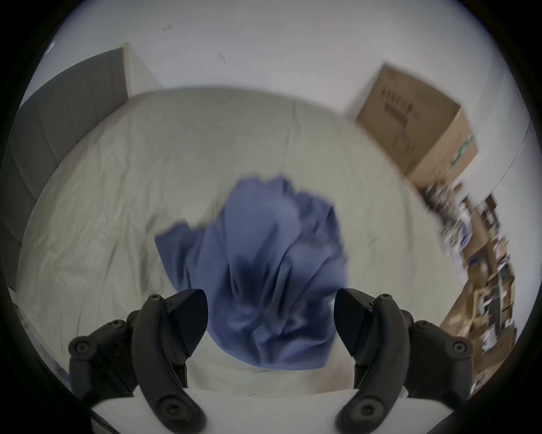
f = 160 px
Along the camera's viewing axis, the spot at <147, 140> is 29.5 cm out.
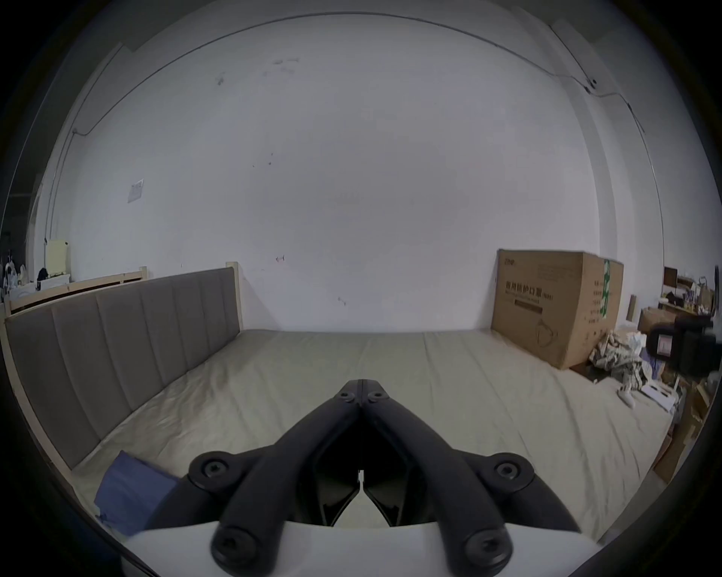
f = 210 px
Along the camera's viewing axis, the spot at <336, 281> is 109.2 cm out.
